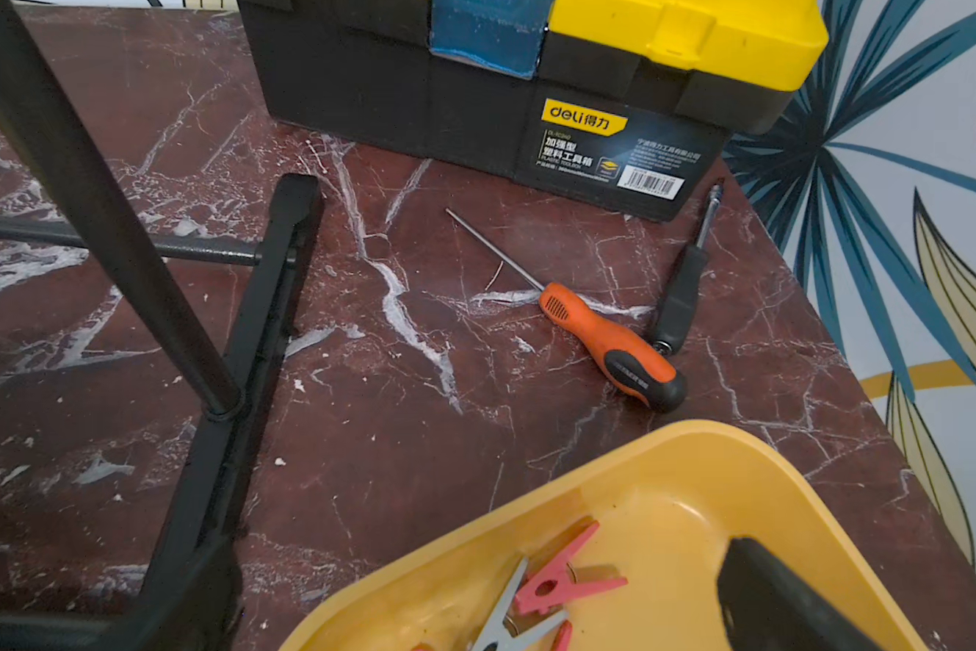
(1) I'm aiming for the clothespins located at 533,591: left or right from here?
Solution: right
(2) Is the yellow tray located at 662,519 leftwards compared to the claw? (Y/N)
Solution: N.
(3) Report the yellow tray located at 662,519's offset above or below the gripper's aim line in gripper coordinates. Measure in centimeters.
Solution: down 13.6
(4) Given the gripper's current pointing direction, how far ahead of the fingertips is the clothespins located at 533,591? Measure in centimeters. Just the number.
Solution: 8.5
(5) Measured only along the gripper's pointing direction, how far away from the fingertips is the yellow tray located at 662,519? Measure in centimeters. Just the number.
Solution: 12.2
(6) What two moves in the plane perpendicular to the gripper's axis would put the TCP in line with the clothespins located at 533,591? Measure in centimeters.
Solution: right 2.6 and down 13.6
